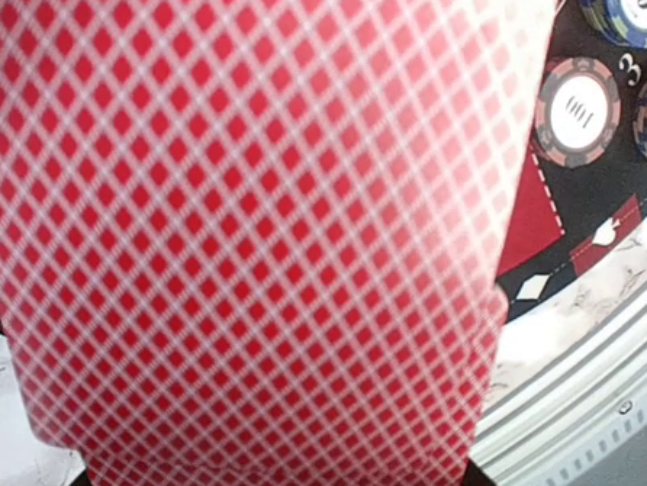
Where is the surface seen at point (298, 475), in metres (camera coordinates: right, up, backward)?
(-0.003, -0.035, -0.068)

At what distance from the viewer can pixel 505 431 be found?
9.60 inches

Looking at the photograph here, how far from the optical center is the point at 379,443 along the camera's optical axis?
67 mm

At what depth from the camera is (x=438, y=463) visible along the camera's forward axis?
0.071 m

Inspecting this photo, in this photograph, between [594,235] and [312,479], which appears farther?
[594,235]

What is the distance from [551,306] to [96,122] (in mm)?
210

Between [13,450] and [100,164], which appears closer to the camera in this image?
[100,164]

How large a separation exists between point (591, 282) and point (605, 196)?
43mm

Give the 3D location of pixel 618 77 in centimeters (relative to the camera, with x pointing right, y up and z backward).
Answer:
(12.0, 6.4, -16.5)

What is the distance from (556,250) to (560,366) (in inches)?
2.93

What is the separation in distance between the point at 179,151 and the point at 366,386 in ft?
0.124

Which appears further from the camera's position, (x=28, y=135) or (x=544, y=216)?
(x=544, y=216)

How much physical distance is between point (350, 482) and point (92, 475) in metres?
0.042

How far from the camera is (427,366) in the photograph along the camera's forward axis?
62mm

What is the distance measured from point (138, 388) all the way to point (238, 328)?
0.056 feet

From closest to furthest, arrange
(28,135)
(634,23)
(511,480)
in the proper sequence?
(28,135) → (634,23) → (511,480)

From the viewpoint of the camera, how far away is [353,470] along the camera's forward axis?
0.069m

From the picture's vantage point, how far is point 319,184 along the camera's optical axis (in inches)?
1.97

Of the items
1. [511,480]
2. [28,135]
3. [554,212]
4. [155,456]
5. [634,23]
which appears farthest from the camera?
[511,480]

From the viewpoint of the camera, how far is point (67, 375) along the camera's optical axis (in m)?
0.059

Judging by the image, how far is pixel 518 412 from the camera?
0.239m

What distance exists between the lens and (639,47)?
0.479 ft

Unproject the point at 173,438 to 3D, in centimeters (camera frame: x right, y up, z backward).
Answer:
(-2.1, -2.8, -6.4)
